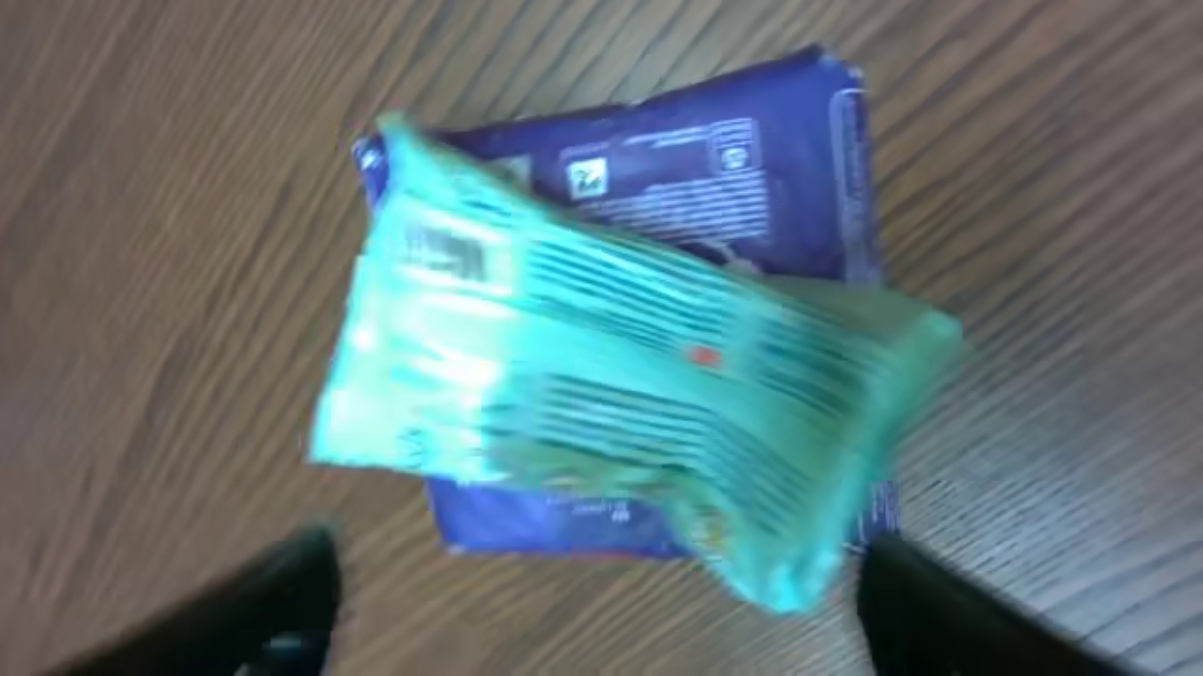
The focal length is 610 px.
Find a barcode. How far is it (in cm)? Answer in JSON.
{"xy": [444, 252], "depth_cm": 13.5}
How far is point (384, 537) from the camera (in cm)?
26.2
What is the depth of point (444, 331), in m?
0.139
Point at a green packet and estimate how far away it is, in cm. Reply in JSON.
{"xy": [566, 363], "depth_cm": 13.8}
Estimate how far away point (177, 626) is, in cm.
6.3
